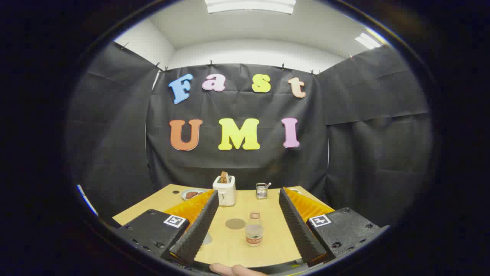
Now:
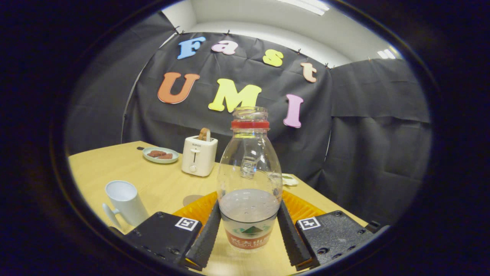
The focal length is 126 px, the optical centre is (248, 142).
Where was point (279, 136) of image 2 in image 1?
[282, 157]
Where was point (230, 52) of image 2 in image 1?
[220, 88]
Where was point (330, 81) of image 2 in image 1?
[319, 89]
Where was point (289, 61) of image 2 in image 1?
[276, 82]
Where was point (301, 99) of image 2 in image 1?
[295, 120]
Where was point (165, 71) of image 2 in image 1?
[168, 119]
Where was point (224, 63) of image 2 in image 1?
[219, 101]
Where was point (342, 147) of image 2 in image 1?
[340, 152]
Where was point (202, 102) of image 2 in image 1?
[212, 144]
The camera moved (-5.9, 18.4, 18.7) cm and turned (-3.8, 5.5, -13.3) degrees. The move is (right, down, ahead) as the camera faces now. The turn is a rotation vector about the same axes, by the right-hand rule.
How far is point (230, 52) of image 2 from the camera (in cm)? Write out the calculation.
Same point in image 1: (220, 88)
Lens distortion: too large to triangulate
Estimated depth ≈ 79.0 cm
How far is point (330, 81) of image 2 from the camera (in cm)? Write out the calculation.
Same point in image 1: (319, 89)
Lens distortion: too large to triangulate
Estimated depth ≈ 96.3 cm
